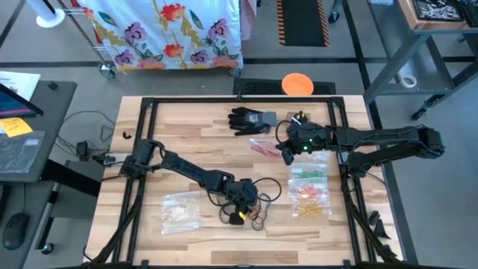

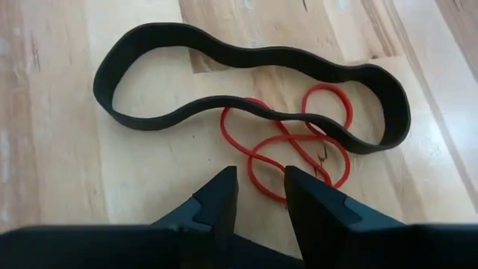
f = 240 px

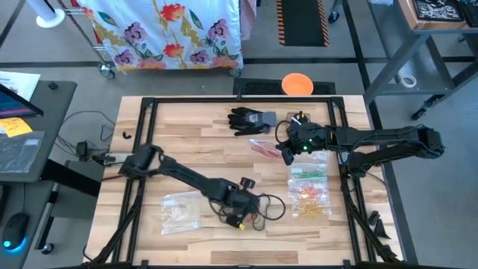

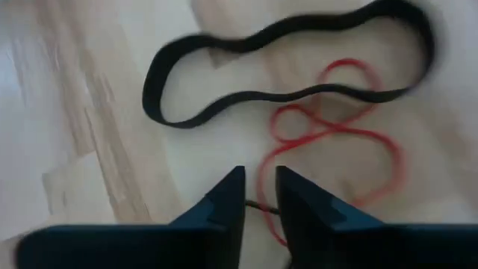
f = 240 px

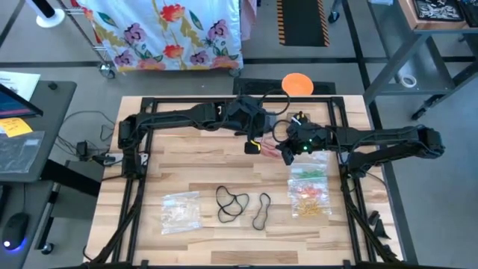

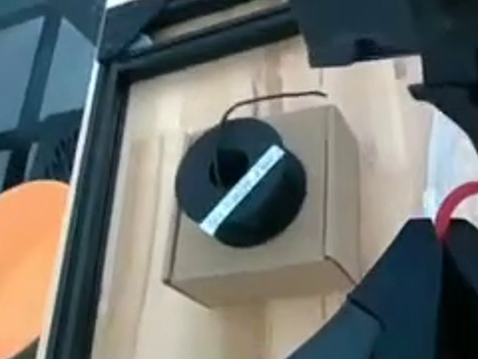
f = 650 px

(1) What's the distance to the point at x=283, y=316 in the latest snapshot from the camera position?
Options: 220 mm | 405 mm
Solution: 405 mm
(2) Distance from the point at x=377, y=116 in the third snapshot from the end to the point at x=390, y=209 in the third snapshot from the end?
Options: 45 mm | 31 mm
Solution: 45 mm
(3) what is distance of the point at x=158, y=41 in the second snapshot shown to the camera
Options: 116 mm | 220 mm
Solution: 116 mm
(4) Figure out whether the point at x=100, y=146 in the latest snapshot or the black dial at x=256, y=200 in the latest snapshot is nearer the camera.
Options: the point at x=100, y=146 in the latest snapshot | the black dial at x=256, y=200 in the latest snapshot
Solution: the black dial at x=256, y=200 in the latest snapshot
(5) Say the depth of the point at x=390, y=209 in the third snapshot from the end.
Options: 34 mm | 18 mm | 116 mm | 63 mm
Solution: 116 mm
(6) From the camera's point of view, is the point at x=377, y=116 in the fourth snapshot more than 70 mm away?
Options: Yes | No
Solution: Yes
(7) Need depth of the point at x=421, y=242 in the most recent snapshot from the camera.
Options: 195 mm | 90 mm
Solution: 90 mm
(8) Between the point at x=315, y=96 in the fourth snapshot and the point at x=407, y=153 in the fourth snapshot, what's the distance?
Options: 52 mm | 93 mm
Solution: 52 mm
